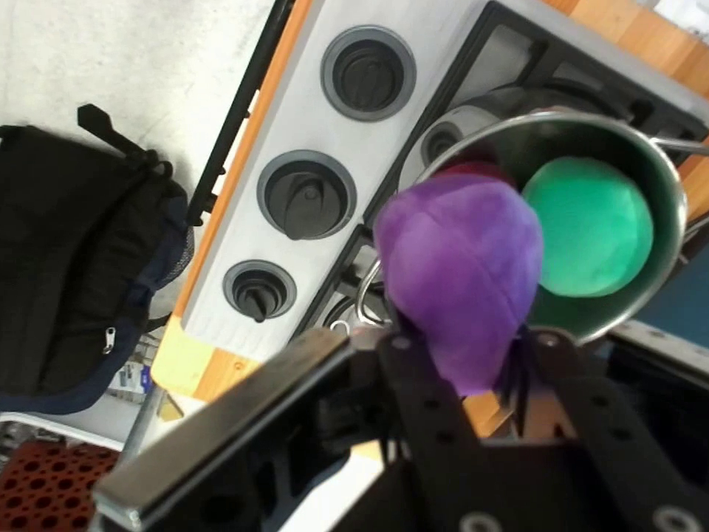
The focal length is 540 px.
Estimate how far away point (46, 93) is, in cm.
89.0
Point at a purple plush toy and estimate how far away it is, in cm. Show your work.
Pixel: (458, 231)
Edges: (407, 316), (539, 227)
Size in pixels = √((539 - 407)² + (316 - 227)²) = 159 px
Actual size ≈ 4.1 cm
Depth = focal length × actual size / size in pixels = 540 × 4.1 / 159 = 13.9 cm
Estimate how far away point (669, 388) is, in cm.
12.0
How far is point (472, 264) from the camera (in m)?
0.131
